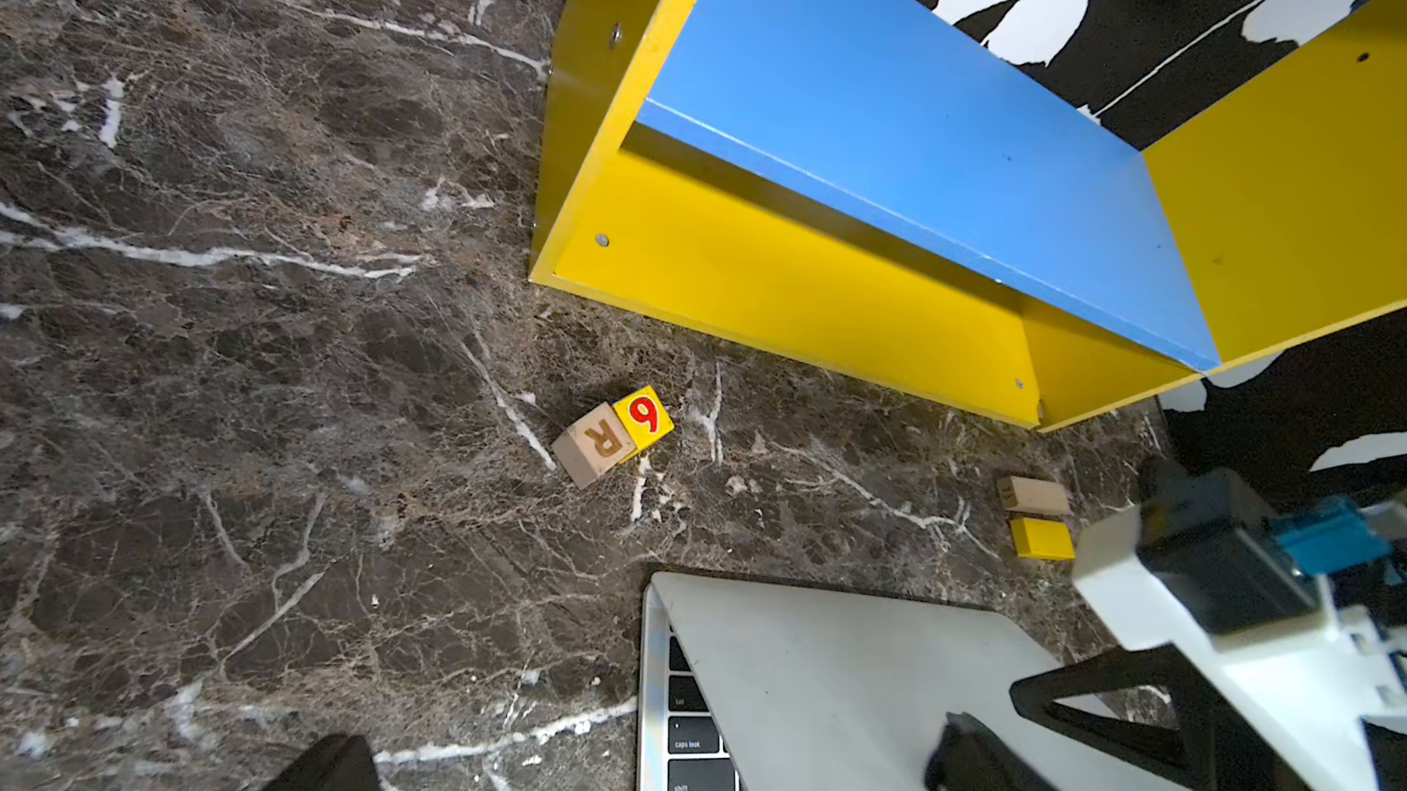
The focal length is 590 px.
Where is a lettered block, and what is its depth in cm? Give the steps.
Pixel: (595, 443)
Endpoints: (563, 466), (624, 424)
Span in pixels = √((624 - 563)² + (466 - 424)²) = 74 px
Physical span ≈ 4.0 cm
Distance = focal length × physical span / span in pixels = 590 × 4.0 / 74 = 31.9 cm
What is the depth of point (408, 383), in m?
0.309
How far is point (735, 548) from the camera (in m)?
0.367
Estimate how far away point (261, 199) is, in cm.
30.5
